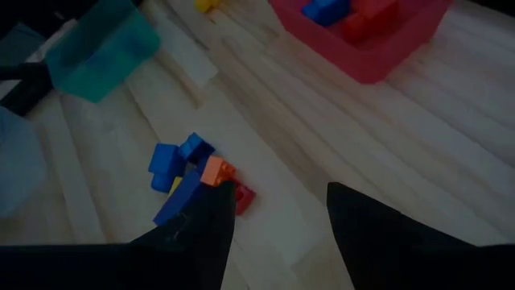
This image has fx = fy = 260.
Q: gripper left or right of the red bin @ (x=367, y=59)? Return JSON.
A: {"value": "left"}
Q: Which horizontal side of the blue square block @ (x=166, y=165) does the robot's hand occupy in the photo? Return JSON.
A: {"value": "right"}
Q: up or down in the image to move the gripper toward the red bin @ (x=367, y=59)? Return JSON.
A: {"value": "up"}
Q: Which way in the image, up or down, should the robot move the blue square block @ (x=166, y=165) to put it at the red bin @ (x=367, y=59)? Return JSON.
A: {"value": "up"}
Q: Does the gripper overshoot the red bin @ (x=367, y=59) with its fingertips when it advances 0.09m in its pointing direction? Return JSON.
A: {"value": false}
